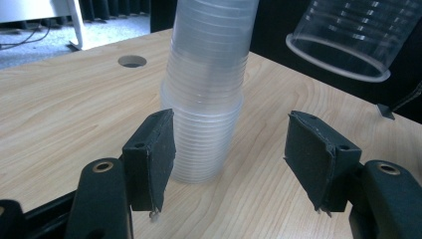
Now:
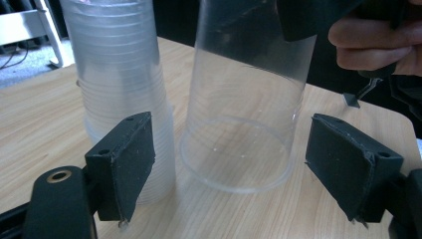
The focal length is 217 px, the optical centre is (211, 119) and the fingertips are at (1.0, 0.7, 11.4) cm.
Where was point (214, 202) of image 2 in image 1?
[261, 190]
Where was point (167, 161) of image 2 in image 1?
[224, 146]
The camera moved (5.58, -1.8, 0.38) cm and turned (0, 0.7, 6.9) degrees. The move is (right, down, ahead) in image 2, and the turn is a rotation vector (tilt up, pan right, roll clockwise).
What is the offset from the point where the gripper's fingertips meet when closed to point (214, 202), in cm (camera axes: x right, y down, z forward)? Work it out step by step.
Match in image 1: (261, 190)
Lens distortion: small
With the camera's turn undone = (261, 190) rotated by (0, -0.7, -6.9) degrees = (266, 183)
Disparity in x = 266 - 214 = 52 px
Pixels from centre = 266 - 211 = 55 px
Depth = (focal length × move right - pixels from centre × move ahead) / disparity = (217 × 5.58 - 55 × 0.38) / 52 = (1210.86 - 20.9) / 52 = 1189.96 / 52 = 22.9 cm
Right of the camera = (x - centre x) × depth / focal length = (214 - 211) × 22.9 / 217 = 0.3 cm
Down from the camera = (y - centre y) × depth / focal length = (202 - 119) × 22.9 / 217 = 8.8 cm
From the fingertips = (right, down, depth) - fingertips = (0.3, 8.8, 22.9) - (1.0, 0.7, 11.4) = (-0.7, 8.1, 11.5) cm
Between the fingers? no
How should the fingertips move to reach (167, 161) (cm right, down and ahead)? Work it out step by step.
Match in image 1: (224, 146)
Lens distortion: small
With the camera's turn undone = (224, 146) rotated by (0, -0.7, -6.9) degrees = (224, 144)
Disparity in x = 224 - 167 = 57 px
Pixels from centre = 224 - 211 = 13 px
Depth = (focal length × move right - pixels from centre × move ahead) / disparity = (217 × 5.58 - 13 × 0.38) / 57 = (1210.86 - 4.94) / 57 = 1205.92 / 57 = 21.2 cm
Right of the camera = (x - centre x) × depth / focal length = (167 - 211) × 21.2 / 217 = -4.3 cm
Down from the camera = (y - centre y) × depth / focal length = (161 - 119) × 21.2 / 217 = 4.1 cm
From the fingertips = (right, down, depth) - fingertips = (-4.3, 4.1, 21.2) - (1.0, 0.7, 11.4) = (-5.3, 3.4, 9.8) cm
Between the fingers? no
